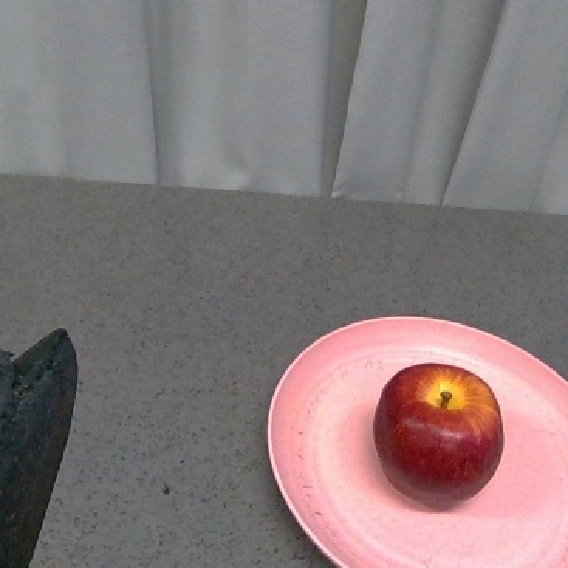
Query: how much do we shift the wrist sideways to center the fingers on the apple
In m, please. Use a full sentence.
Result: The sideways correction needed to align the end effector with the apple is 0.09 metres to the right.
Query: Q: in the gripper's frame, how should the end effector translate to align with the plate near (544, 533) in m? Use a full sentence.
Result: The end effector points straight at the plate after shifting 0.16 metres to the right and 0.27 metres down.
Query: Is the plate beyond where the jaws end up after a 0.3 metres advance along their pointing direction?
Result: no
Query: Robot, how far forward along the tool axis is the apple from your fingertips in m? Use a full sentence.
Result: The forward offset of the apple from the gripper's fingertips along the gripper's pointing direction is 0.18 metres.
